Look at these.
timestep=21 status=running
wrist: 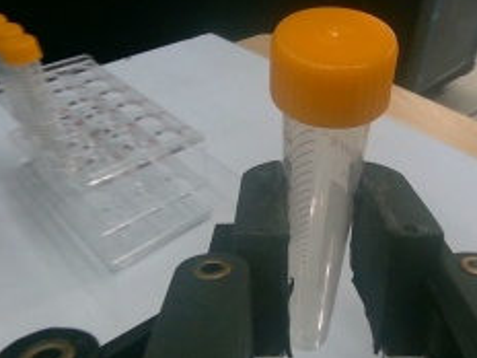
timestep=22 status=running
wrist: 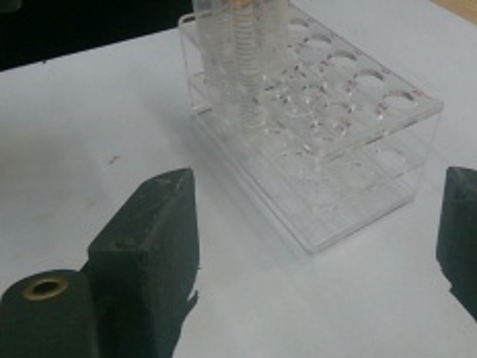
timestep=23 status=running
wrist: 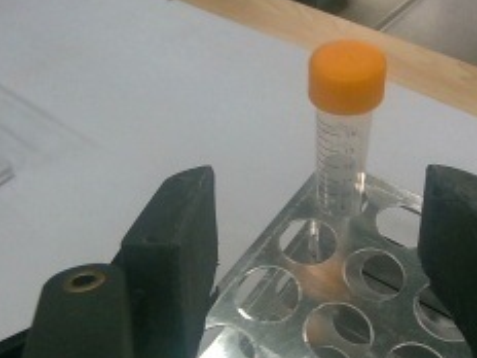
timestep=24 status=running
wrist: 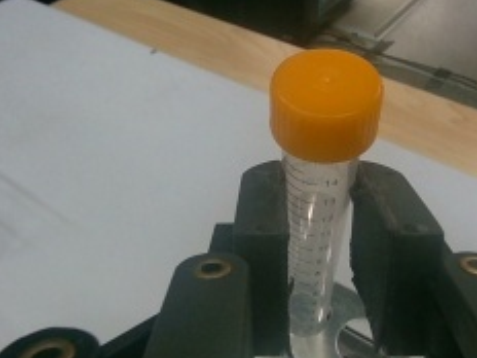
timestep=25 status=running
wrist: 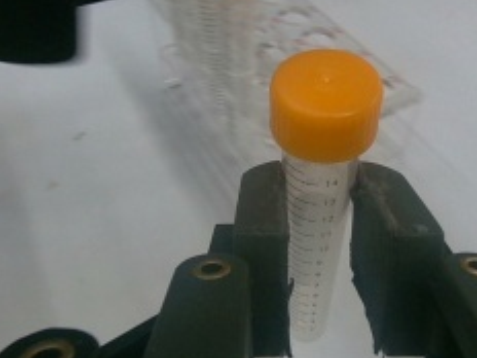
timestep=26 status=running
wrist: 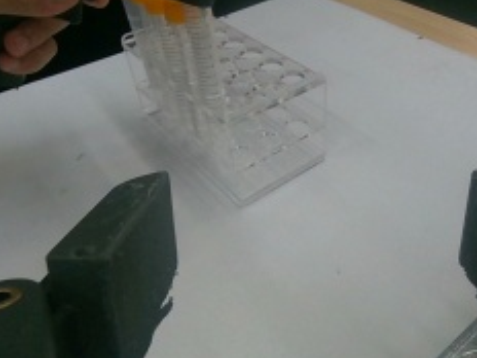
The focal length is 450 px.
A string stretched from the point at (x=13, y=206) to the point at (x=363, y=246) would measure twenty-five centimetres.
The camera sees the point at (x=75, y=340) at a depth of seven centimetres.
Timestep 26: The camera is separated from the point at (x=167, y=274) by ten centimetres.
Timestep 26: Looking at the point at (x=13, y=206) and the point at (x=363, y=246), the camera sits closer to the point at (x=363, y=246).
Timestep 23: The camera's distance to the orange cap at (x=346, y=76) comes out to eleven centimetres.
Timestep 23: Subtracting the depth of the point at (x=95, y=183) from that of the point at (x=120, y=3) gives fifteen centimetres.
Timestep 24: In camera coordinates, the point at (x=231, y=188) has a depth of thirty centimetres.
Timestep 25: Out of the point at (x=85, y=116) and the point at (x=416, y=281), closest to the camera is the point at (x=416, y=281).
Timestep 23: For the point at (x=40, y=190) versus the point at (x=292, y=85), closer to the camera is the point at (x=40, y=190).
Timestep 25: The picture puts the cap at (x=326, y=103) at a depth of seven centimetres.
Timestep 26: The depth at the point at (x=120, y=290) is seven centimetres.
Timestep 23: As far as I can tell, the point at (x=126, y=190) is twenty-six centimetres from the camera.
